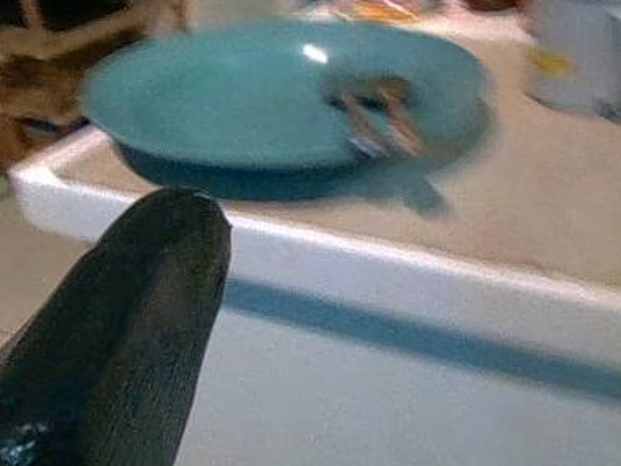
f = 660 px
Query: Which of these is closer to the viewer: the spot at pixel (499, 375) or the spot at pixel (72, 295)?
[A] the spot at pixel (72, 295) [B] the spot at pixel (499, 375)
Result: [A]
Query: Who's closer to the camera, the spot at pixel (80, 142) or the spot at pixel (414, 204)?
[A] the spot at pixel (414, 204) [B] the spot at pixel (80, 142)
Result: [A]
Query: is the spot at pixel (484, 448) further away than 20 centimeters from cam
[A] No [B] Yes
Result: [B]
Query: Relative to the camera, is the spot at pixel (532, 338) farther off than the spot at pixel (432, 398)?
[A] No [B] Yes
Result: [A]
